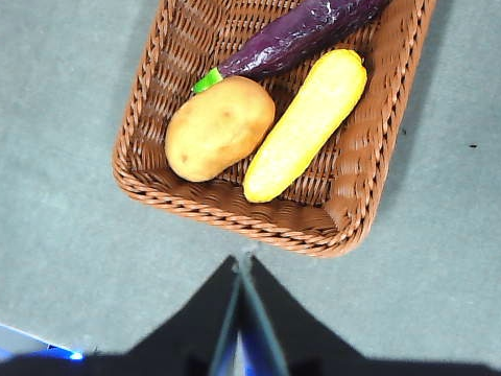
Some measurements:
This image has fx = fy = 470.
Input: How wide is the tan potato at (218, 126), so I know how far to open the claw? Say it as you would aloud.
Output: six centimetres
Input: Determine the physical width of the yellow corn cob at (306, 122). Say it as you would aloud.
Output: four centimetres
Input: ok so the yellow corn cob at (306, 122) or the tan potato at (218, 126), which is the big one
Output: the yellow corn cob
Input: Estimate the distance that separates the green cap at (208, 80) and the tan potato at (218, 126). Say it as you would aloud.
Output: six centimetres
Input: How far does the camera sit from the yellow corn cob at (306, 122)? Say it as you would aloud.
Output: thirty-five centimetres
